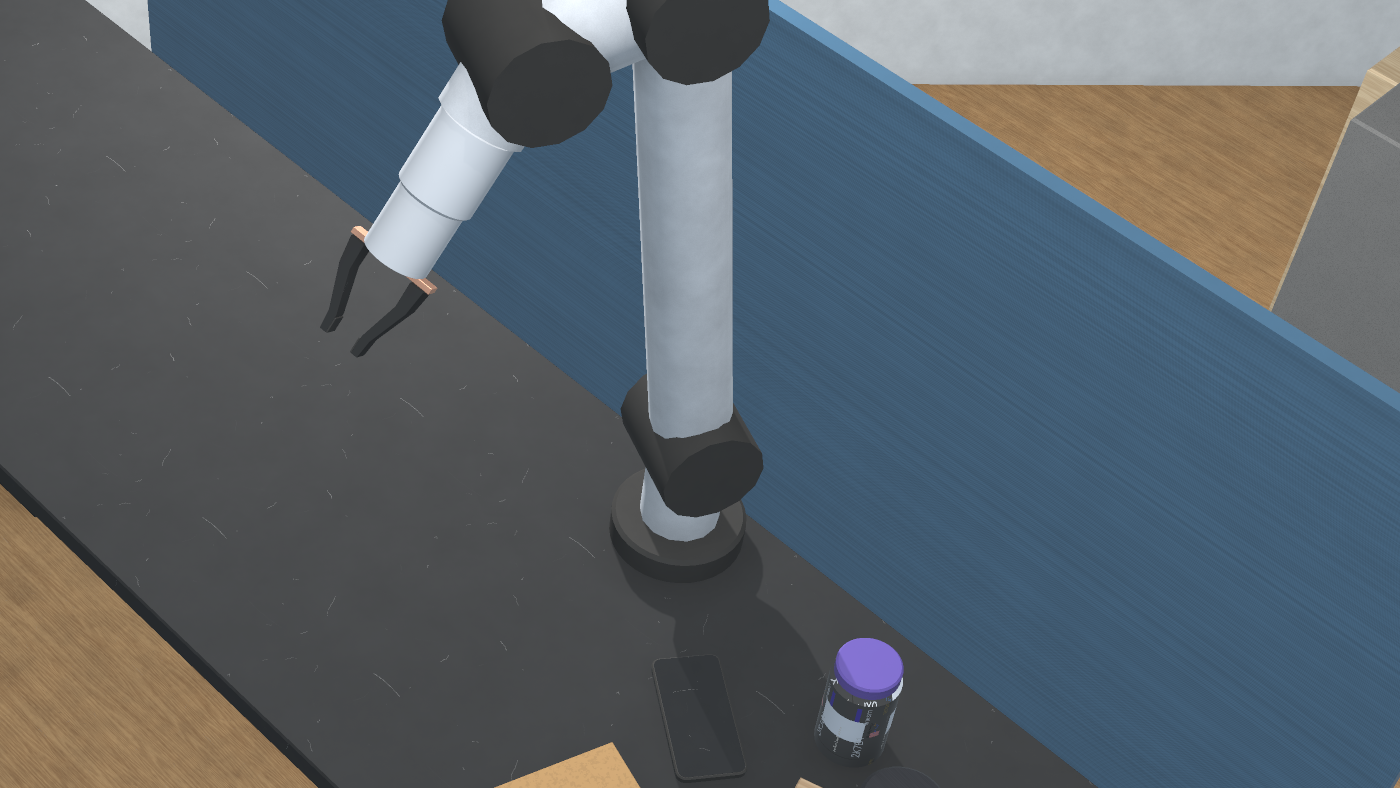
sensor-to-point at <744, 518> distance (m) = 2.2
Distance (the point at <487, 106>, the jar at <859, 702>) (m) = 0.7
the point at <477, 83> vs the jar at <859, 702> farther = jar at <859, 702>
